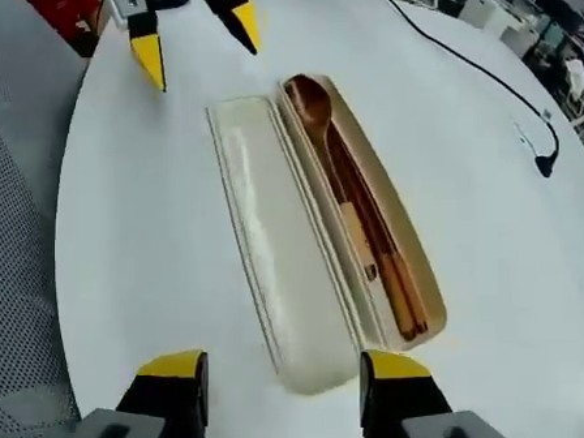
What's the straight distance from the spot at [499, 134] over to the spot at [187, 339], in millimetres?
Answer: 442 mm or so.
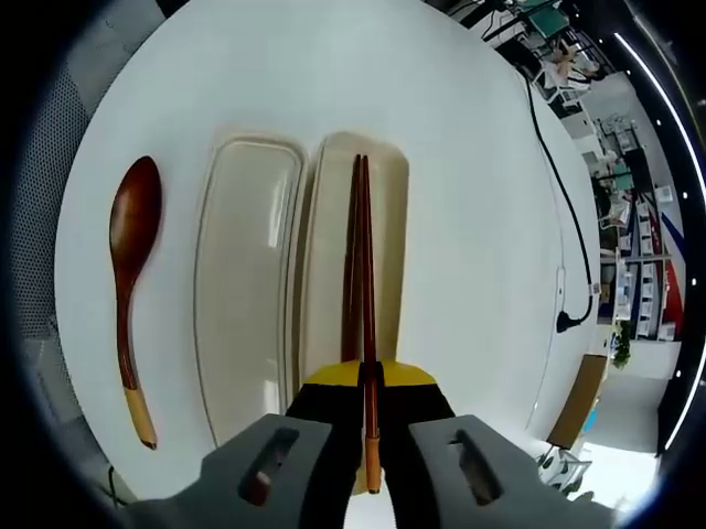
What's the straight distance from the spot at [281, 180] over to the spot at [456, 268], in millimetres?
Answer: 139 mm or so.
